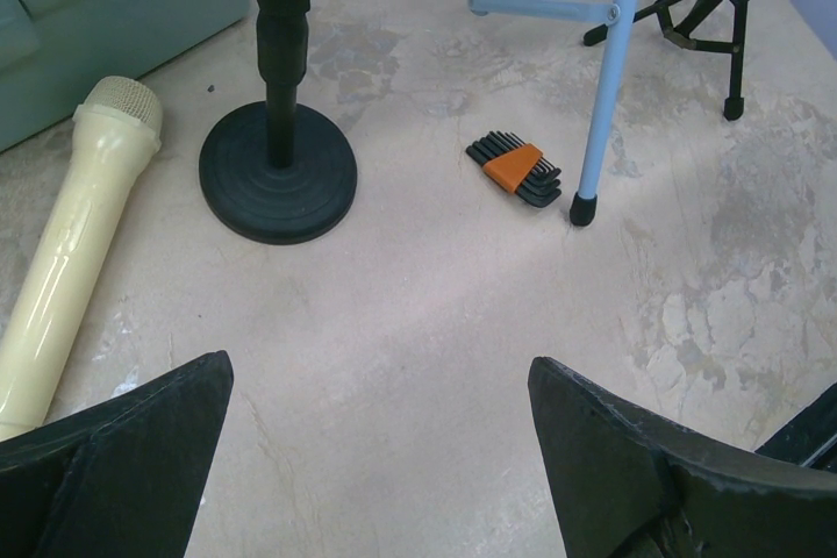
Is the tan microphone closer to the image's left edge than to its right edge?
yes

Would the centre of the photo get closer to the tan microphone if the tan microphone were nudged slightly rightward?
yes

